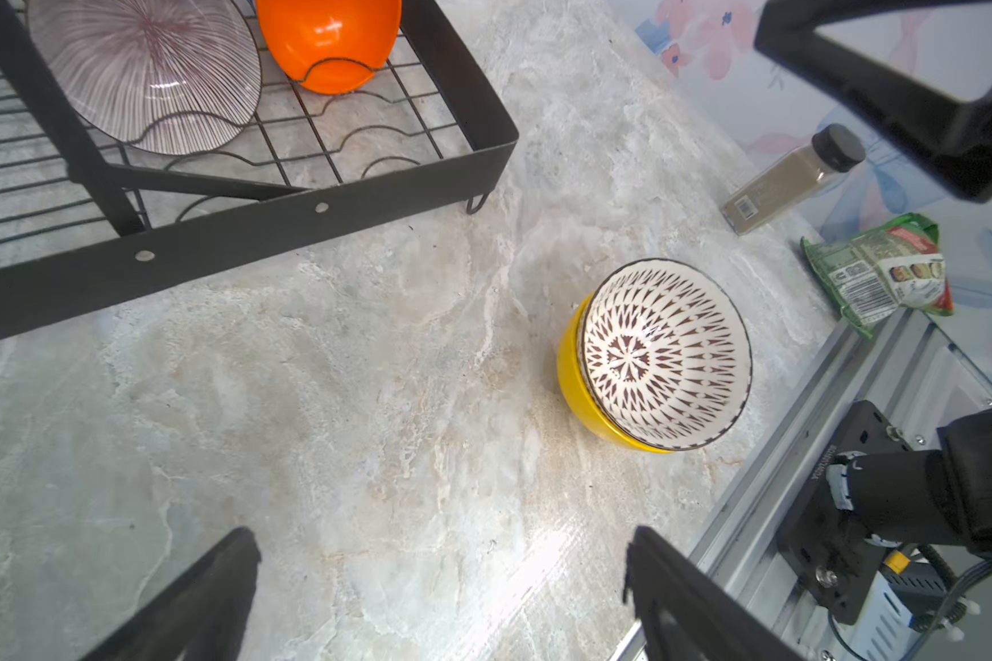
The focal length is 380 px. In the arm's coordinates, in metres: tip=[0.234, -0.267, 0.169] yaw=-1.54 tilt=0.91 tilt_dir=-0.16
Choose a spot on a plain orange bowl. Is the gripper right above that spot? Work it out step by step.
Plain orange bowl: at (324, 19)
Spot straight below the gripper: (377, 528)
Error right in the picture ≈ -0.070 m
Error up in the picture ≈ 0.348 m
Picture right, in the arm's axes = (cos(yaw), sin(yaw)) = (cos(-1.54), sin(-1.54)) = (0.031, -1.000)
Picture up, in the arm's axes = (-sin(yaw), cos(yaw)) = (1.000, 0.031)
Move = error right × picture right + error up × picture up = -0.070 × (0.031, -1.000) + 0.348 × (1.000, 0.031) = (0.346, 0.081) m
Target = tip + move = (0.234, -0.267) + (0.346, 0.081) = (0.580, -0.186) m
Length of the move = √(0.346² + 0.081²) = 0.355 m
Lined up (within 0.02 m)? 0.355 ≥ 0.02, so no
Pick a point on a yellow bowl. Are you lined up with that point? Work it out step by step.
Yellow bowl: at (594, 417)
Spot straight below the gripper: (377, 528)
Error right in the picture ≈ 0.129 m
Error up in the picture ≈ 0.058 m
Picture right, in the arm's axes = (cos(yaw), sin(yaw)) = (cos(-1.54), sin(-1.54)) = (0.031, -1.000)
Picture up, in the arm's axes = (-sin(yaw), cos(yaw)) = (1.000, 0.031)
Move = error right × picture right + error up × picture up = 0.129 × (0.031, -1.000) + 0.058 × (1.000, 0.031) = (0.062, -0.127) m
Target = tip + move = (0.234, -0.267) + (0.062, -0.127) = (0.296, -0.394) m
Length of the move = √(0.062² + (-0.127)²) = 0.141 m
Lined up (within 0.02 m)? 0.141 ≥ 0.02, so no
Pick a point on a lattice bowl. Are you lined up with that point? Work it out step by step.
Lattice bowl: at (654, 356)
Spot straight below the gripper: (377, 528)
Error right in the picture ≈ 0.195 m
Error up in the picture ≈ 0.106 m
Picture right, in the arm's axes = (cos(yaw), sin(yaw)) = (cos(-1.54), sin(-1.54)) = (0.031, -1.000)
Picture up, in the arm's axes = (-sin(yaw), cos(yaw)) = (1.000, 0.031)
Move = error right × picture right + error up × picture up = 0.195 × (0.031, -1.000) + 0.106 × (1.000, 0.031) = (0.112, -0.192) m
Target = tip + move = (0.234, -0.267) + (0.112, -0.192) = (0.346, -0.459) m
Length of the move = √(0.112² + (-0.192)²) = 0.222 m
Lined up (within 0.02 m)? 0.222 ≥ 0.02, so no
